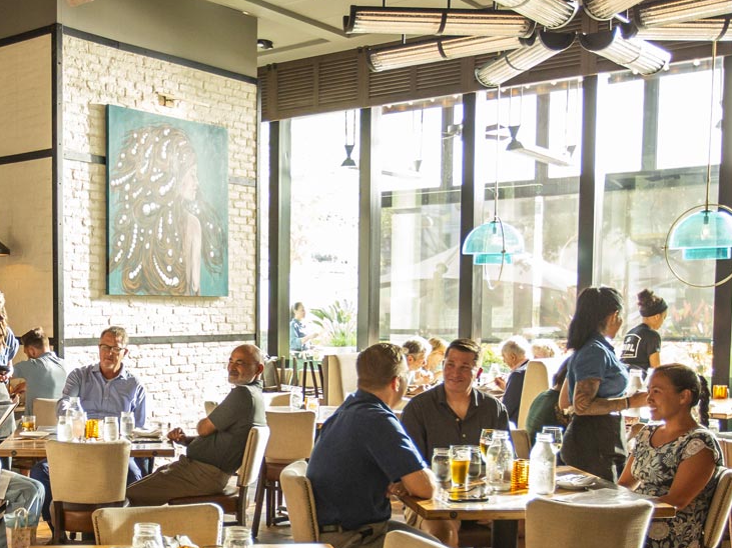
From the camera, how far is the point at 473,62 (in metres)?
9.25

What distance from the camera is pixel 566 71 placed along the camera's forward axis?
29.3ft

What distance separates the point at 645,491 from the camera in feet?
12.6

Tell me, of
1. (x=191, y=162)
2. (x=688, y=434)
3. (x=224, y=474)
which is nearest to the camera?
(x=688, y=434)

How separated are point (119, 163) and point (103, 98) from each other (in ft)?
1.78

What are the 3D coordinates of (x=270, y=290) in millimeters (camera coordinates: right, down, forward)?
(-1045, 181, 10516)

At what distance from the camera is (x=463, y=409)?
15.4 ft

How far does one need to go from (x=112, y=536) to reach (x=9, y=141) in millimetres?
5318

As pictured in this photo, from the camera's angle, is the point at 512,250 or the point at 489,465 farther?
the point at 512,250

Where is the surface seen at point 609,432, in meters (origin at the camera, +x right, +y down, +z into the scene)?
(1.09, 0.73, 4.70)

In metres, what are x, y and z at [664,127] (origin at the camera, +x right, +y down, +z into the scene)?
(2.54, -1.28, 9.02)

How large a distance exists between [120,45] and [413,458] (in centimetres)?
544

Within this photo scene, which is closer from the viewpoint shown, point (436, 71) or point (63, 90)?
point (63, 90)

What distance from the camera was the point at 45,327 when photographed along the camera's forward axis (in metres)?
7.21

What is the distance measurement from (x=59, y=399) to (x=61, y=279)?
1594 mm

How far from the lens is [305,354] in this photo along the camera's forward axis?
10.3 metres

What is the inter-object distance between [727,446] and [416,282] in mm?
5504

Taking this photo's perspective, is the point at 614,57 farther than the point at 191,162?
No

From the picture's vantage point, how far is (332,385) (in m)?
8.94

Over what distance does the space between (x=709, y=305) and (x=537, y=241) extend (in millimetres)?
1645

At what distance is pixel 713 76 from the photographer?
7563 mm

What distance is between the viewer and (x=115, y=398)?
5.61 meters

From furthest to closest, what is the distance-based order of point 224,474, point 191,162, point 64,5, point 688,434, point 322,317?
point 322,317
point 191,162
point 64,5
point 224,474
point 688,434
